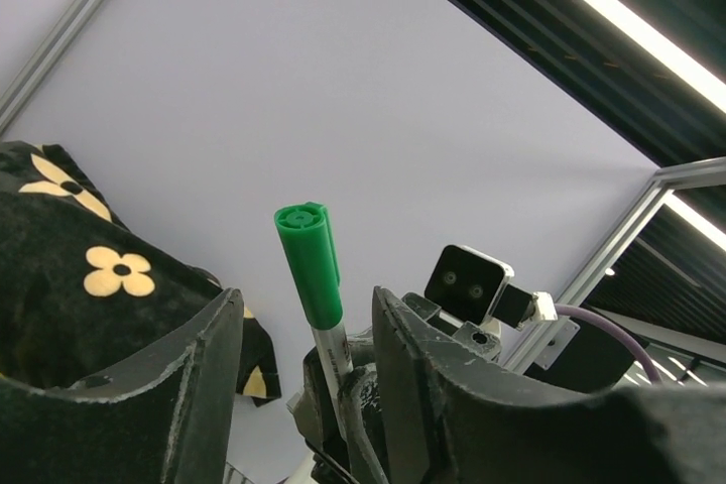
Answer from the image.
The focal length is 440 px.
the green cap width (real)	12 millimetres
